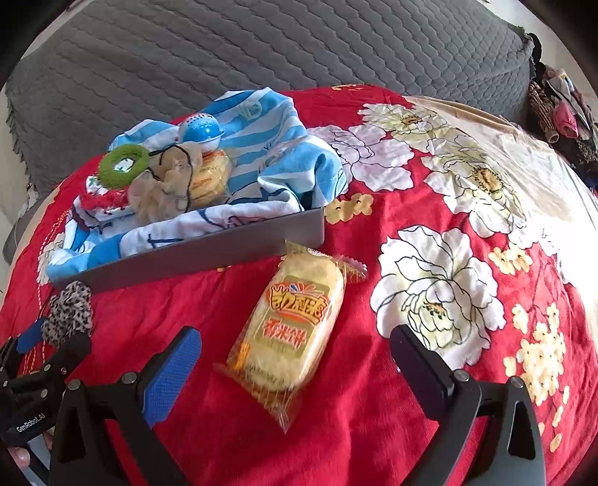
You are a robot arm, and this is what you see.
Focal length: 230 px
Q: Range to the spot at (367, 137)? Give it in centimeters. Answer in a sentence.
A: The distance from the camera to the spot at (367, 137) comes out to 23.8 centimeters.
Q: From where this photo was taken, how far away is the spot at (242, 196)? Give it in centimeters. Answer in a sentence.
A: The distance from the camera to the spot at (242, 196) comes out to 19.5 centimeters.
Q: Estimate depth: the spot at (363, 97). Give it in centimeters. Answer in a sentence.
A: The z-distance from the camera to the spot at (363, 97) is 31.1 centimeters.
